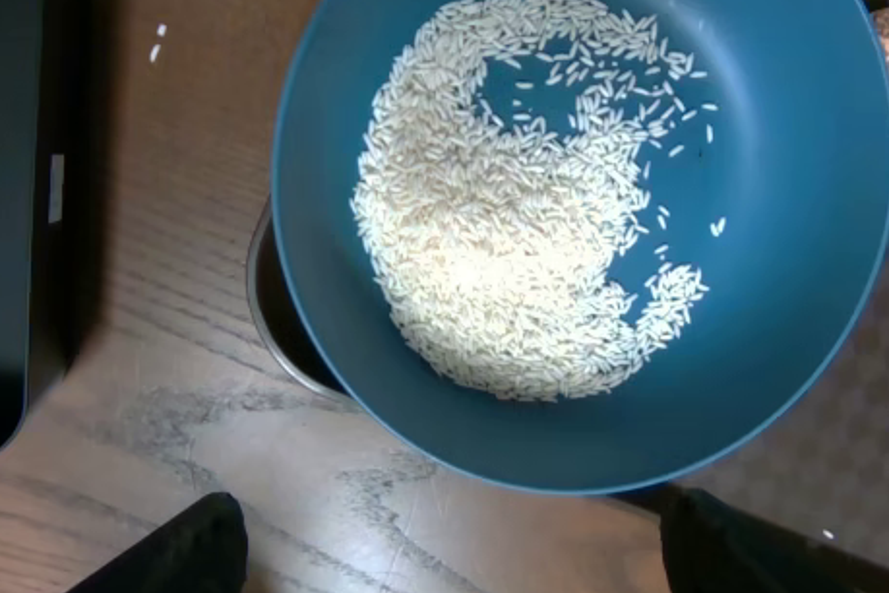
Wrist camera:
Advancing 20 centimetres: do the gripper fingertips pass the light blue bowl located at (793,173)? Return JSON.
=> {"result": true}
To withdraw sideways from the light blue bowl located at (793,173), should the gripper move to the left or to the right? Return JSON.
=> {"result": "left"}
